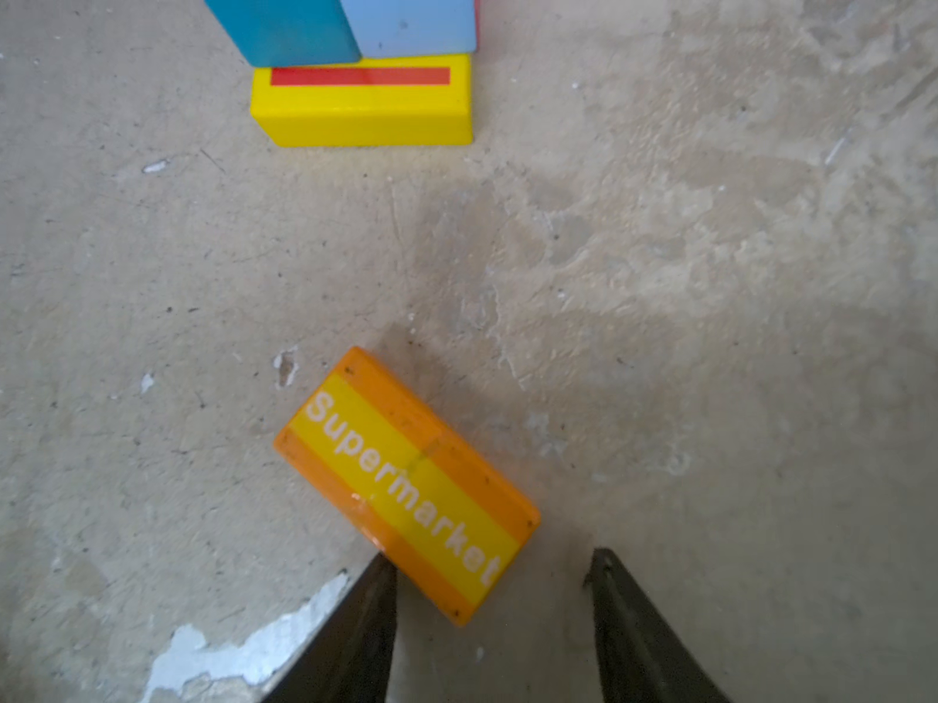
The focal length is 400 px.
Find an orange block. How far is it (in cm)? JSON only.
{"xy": [414, 487], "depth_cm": 8.9}
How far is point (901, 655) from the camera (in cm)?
9.6
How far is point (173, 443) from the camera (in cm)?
10.5
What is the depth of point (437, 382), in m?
0.11
